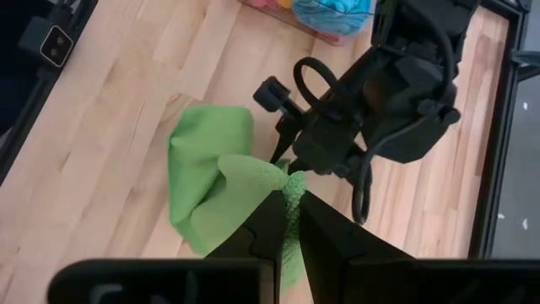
Q1. Given 18 centimeters, is pixel (67, 58) nearer the camera than that? (yes/no)
A1. No

Q2. Given 90 centimeters, is pixel (522, 164) nearer the camera than that? (yes/no)
A2. Yes

Q3. Given 20 centimeters, is pixel (45, 230) nearer the camera than that? (yes/no)
A3. No

Q4. Given 96 centimeters, is pixel (461, 160) nearer the camera than that? (yes/no)
A4. Yes

Q5. Given 32 centimeters, is pixel (467, 69) nearer the camera than that? (yes/no)
A5. No

Q6. Given 100 centimeters, is pixel (240, 14) nearer the camera than that? (yes/no)
A6. Yes

Q7. the depth at pixel (334, 149)?
A7. Roughly 27.1 centimeters

